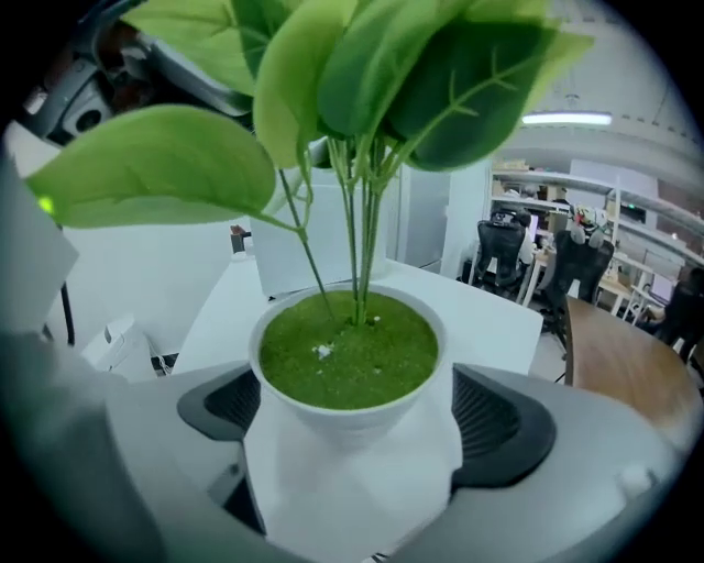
(1) How far back from the lens is the spot at pixel x=413, y=230 (millimetres)?
Solution: 694 millimetres or so.
(2) Of the spot at pixel x=501, y=236 and the spot at pixel x=296, y=239, which sits deeper in the scene?
Solution: Looks like the spot at pixel x=501, y=236.
(3) What's the distance from my viewpoint to the spot at pixel x=485, y=345 (millimetres)?
Solution: The spot at pixel x=485, y=345 sits about 189 millimetres away.
(4) What is the direct line distance between the spot at pixel x=490, y=174 and the spot at pixel x=296, y=239 (millimetres)?
Solution: It comes to 3139 millimetres.
(5) How much is the distance from the spot at pixel x=420, y=191 to the spot at pixel x=485, y=345 (millimetres)?
Solution: It comes to 684 millimetres.
